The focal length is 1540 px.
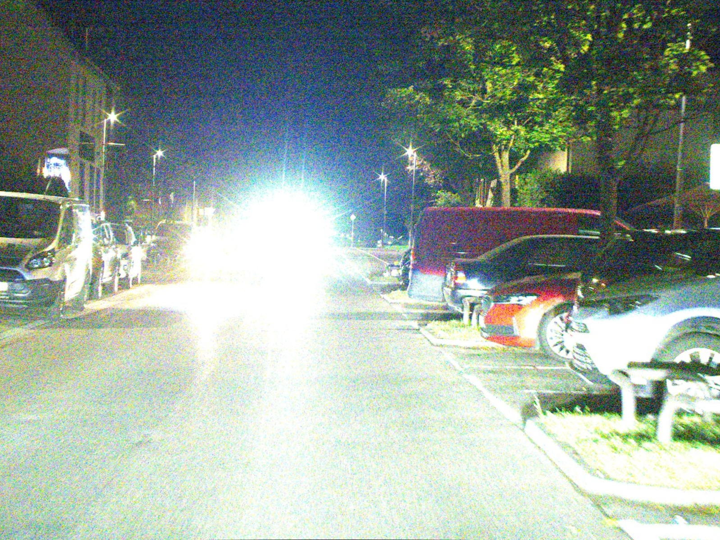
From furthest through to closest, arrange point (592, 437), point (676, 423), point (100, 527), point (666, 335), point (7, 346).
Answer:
1. point (7, 346)
2. point (666, 335)
3. point (676, 423)
4. point (592, 437)
5. point (100, 527)

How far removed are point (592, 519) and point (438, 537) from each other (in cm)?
92

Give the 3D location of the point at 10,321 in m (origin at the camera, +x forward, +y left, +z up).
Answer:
(22.15, 5.05, -0.75)

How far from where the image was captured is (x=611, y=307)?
1223 cm

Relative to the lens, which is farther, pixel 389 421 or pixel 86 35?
pixel 86 35

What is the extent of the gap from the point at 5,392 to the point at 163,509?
580cm

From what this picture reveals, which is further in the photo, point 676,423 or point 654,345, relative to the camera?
point 654,345

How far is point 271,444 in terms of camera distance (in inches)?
420

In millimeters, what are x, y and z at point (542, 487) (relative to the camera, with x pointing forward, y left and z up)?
(8855, -1045, -1238)

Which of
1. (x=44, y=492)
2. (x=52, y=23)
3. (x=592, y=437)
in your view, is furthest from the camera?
(x=52, y=23)

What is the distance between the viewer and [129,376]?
15241 millimetres

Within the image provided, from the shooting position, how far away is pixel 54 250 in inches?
921

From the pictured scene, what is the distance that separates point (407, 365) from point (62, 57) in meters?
41.4

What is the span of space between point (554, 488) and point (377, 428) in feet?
9.52

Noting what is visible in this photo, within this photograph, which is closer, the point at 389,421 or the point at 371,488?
the point at 371,488

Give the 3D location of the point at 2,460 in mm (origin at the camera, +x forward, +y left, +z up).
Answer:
(9743, 2270, -1201)

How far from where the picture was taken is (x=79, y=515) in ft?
26.7

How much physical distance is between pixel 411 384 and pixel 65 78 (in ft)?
141

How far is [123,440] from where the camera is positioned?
35.7 feet

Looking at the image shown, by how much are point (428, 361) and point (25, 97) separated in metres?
41.0

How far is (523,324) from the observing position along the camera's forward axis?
17.2m

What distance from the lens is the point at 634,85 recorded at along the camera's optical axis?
59.9ft

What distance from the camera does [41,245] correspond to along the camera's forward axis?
23371mm
